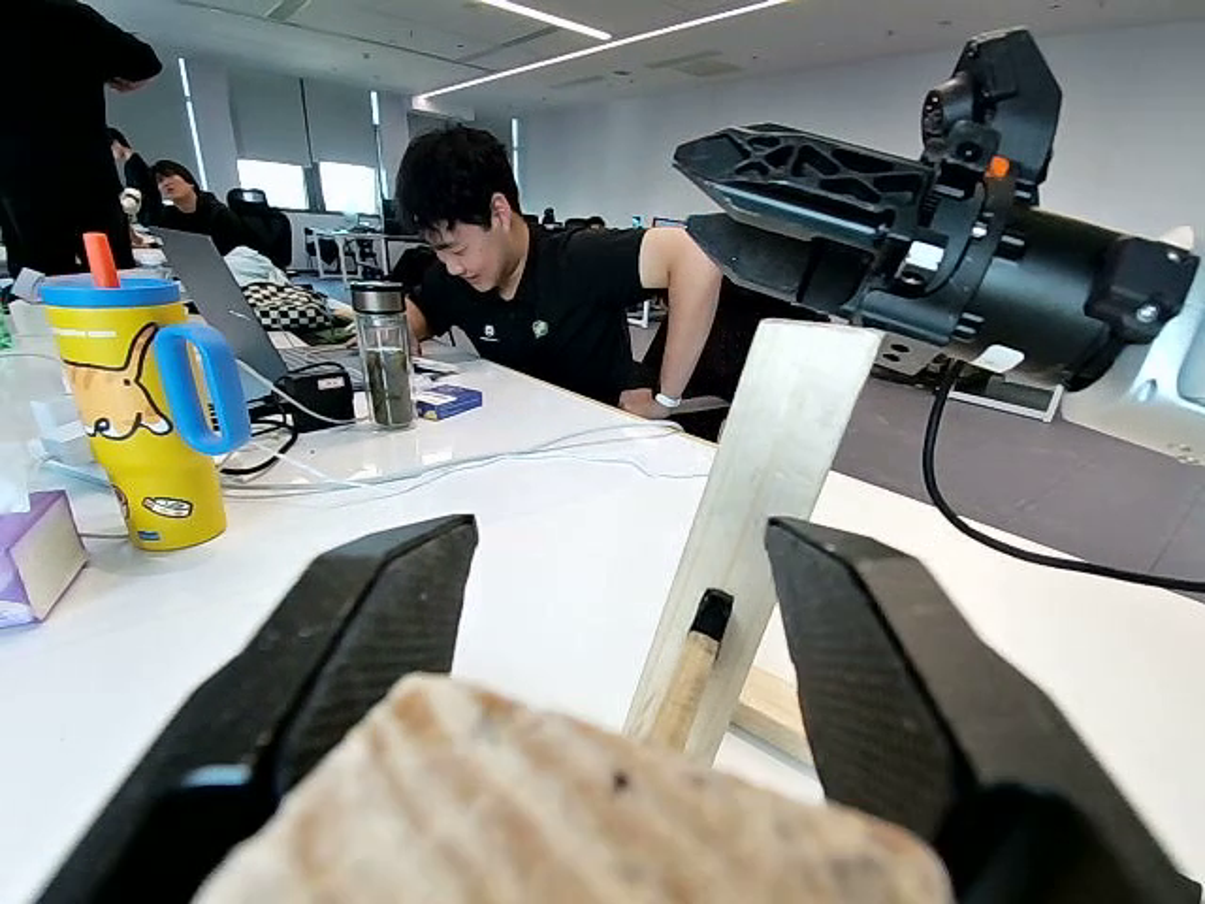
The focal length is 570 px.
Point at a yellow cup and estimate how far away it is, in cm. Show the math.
Position in the image: (110, 330)
Opposite edges: (122, 283), (207, 539)
Span in pixels = √((207 - 122)² + (539 - 283)²) = 270 px
True span ≈ 20.3 cm
Distance from the camera = focal length · true span / span in pixels = 570 · 20.3 / 270 = 42.9 cm
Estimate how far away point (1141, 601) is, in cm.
48.0
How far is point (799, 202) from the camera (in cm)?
17.4
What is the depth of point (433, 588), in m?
0.08
